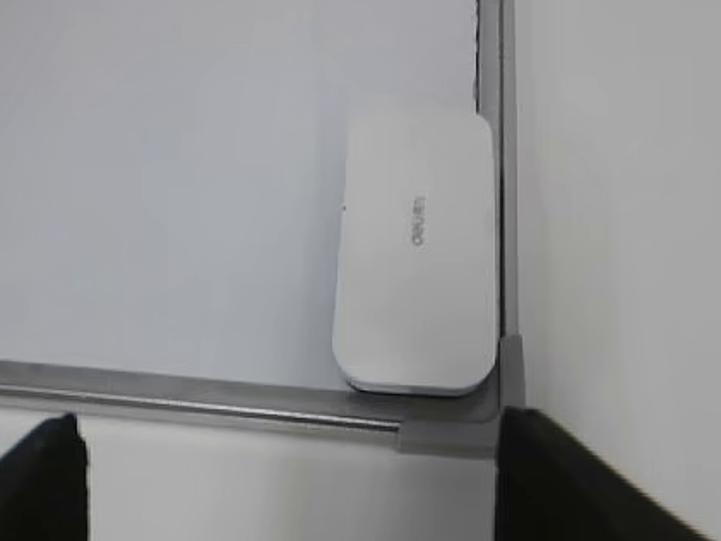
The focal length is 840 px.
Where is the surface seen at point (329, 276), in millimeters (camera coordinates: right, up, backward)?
(-14, -3, -370)

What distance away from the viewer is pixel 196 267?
0.370 m

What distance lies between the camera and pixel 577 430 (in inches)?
13.50

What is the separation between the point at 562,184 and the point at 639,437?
4.76 inches

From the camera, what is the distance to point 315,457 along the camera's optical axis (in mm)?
333

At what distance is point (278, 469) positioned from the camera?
33.0 cm

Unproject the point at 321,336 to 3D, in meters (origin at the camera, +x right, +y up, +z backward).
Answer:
(-0.017, -0.028, -0.356)

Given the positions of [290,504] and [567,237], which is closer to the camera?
[290,504]

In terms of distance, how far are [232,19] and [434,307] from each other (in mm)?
209

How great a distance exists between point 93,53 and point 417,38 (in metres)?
0.166

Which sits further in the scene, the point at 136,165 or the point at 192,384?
the point at 136,165

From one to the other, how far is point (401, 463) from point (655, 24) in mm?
266

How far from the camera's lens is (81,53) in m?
0.428

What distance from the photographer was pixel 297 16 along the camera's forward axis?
0.443 meters

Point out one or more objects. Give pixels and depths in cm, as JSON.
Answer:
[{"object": "blackboard", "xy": [86, 384], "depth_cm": 34.3}, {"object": "white eraser", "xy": [418, 252], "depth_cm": 33.6}]

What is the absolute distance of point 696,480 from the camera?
33.5 cm

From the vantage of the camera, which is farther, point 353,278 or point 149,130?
point 149,130

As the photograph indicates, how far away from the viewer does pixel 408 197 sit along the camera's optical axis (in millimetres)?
349
